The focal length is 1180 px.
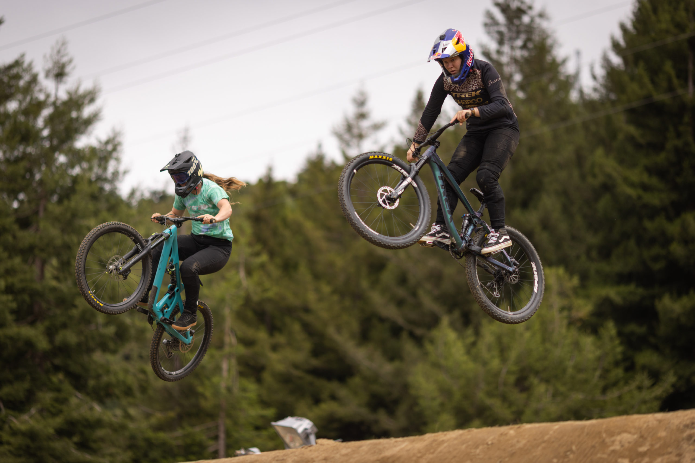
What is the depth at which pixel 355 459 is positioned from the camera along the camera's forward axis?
18.7 metres

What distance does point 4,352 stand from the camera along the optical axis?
143 feet

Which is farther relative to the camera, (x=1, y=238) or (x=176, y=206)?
(x=1, y=238)

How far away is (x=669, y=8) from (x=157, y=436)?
32129 millimetres

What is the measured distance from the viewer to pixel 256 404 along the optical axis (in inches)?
2603

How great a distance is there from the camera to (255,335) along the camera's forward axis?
75062mm

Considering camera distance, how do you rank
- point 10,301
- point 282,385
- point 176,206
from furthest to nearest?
1. point 282,385
2. point 10,301
3. point 176,206

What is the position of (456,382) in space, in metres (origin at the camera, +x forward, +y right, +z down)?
(53.53, 4.93, 6.84)

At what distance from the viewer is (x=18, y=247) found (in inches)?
1793

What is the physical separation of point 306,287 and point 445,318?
2176cm

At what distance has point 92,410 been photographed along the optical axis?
45.6m

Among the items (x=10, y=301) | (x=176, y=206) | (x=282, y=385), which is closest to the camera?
(x=176, y=206)

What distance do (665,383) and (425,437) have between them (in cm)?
3042

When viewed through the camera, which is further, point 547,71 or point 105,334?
point 547,71

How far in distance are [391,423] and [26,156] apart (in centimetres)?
2757

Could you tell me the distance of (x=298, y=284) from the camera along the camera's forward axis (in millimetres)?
77687

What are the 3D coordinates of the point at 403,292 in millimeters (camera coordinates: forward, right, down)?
(70625, 3365, 3673)

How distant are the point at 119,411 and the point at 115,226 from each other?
4314 cm

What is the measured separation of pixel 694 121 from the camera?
57562 mm

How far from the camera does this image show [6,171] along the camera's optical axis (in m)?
45.3

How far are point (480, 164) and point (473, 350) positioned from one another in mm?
41599

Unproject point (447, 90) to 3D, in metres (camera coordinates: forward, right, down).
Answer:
(15.34, 1.30, -1.84)

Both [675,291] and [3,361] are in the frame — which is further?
[675,291]
